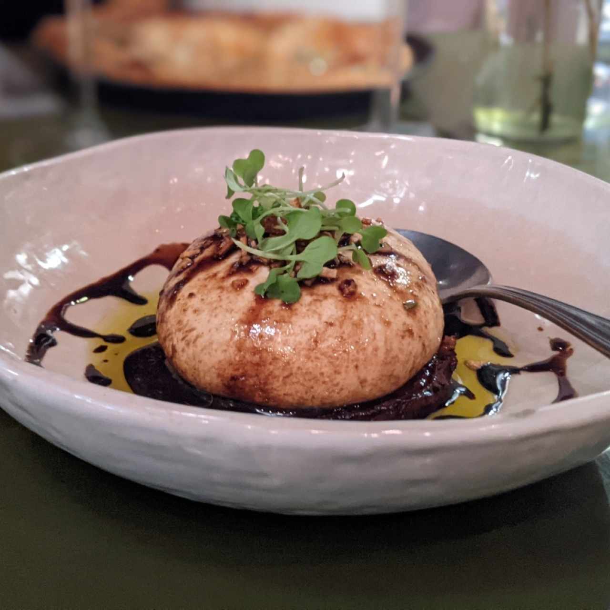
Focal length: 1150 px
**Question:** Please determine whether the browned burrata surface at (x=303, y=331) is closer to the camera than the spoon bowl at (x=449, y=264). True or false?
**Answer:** true

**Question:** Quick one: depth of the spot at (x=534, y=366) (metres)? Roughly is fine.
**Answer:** Its depth is about 0.39 m.

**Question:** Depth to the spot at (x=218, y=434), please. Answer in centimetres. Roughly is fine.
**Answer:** Around 29 cm.

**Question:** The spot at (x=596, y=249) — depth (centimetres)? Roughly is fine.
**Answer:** I'd estimate 42 cm.

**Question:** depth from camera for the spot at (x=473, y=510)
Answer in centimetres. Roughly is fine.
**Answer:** Depth: 32 cm.

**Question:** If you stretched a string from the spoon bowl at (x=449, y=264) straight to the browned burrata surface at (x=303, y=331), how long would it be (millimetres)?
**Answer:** It comes to 101 mm.

